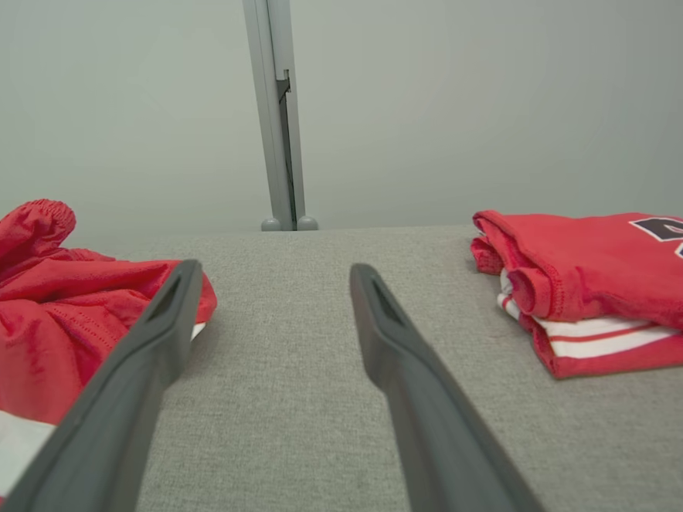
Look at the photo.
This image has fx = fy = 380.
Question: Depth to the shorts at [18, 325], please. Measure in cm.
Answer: 16.6 cm.

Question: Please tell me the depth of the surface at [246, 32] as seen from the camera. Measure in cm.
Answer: 54.8 cm.

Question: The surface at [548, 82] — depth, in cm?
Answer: 59.3 cm.

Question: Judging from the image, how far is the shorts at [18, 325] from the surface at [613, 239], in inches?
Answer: 16.2 in.

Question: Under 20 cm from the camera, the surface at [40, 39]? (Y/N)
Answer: N.

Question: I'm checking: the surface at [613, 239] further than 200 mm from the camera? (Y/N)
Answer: Y.

